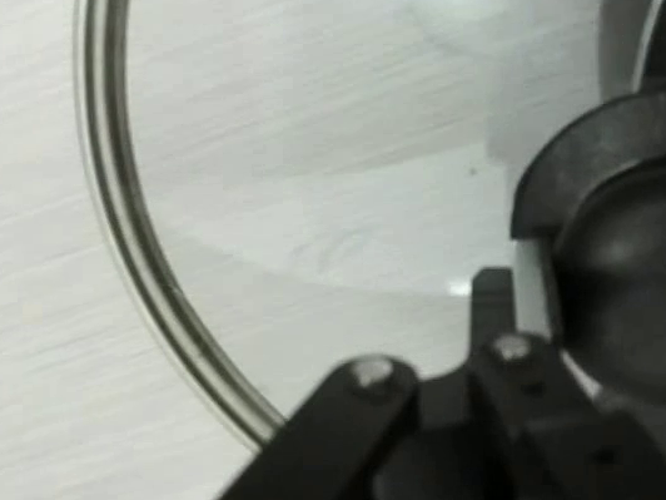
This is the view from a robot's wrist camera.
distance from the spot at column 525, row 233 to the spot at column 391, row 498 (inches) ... 2.3
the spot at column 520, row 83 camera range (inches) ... 13.1
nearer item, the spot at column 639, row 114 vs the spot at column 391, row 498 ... spot at column 391, row 498
